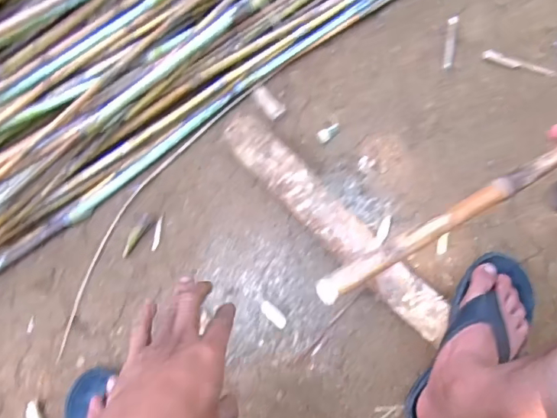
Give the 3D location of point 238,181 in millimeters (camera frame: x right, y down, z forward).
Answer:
(-68, -47, 820)

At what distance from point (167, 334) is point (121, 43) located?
58.1 cm

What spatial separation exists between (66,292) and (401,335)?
1.712ft

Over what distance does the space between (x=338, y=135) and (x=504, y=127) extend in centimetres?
29.2

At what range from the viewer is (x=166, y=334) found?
0.394m

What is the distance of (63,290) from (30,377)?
0.131 metres

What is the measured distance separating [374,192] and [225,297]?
0.298 meters

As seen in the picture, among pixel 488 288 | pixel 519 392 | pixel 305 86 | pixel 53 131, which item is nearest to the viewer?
pixel 519 392

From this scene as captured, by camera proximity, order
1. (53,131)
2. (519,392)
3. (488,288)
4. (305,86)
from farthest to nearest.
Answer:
(305,86), (53,131), (488,288), (519,392)

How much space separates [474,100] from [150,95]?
56.4 centimetres

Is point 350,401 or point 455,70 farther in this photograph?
point 455,70

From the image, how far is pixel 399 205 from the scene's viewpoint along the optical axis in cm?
81.1

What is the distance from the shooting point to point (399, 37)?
89.7 centimetres

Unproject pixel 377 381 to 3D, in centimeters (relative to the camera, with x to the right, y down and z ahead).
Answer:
(14.7, 25.7, 73.3)

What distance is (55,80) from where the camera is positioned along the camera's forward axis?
79.1 centimetres

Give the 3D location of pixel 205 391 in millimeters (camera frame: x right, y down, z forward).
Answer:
(-52, 130, 351)

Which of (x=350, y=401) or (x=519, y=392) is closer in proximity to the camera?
(x=519, y=392)

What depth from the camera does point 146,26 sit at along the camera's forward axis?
811mm

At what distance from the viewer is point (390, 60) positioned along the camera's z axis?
882 mm

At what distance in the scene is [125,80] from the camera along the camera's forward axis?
79.8 cm

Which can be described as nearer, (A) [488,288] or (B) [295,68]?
(A) [488,288]

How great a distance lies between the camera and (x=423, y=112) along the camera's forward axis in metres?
0.856

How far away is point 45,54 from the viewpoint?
0.785m
